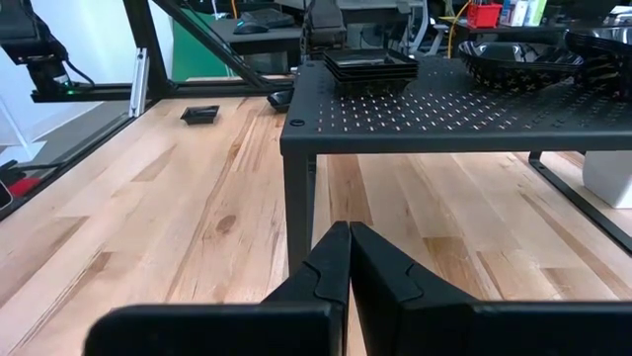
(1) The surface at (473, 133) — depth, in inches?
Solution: 7 inches
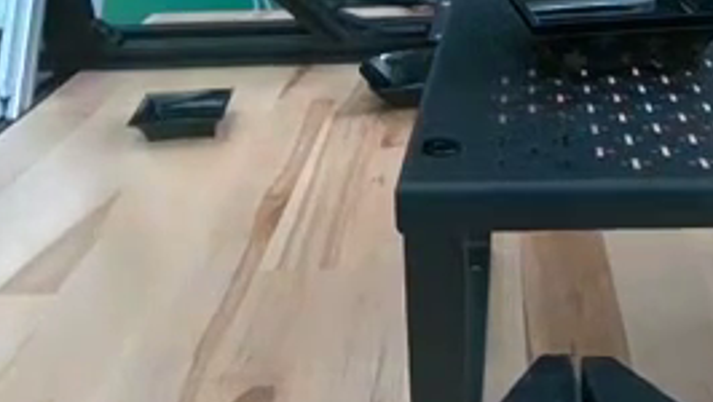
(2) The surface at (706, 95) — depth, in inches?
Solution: 9 inches
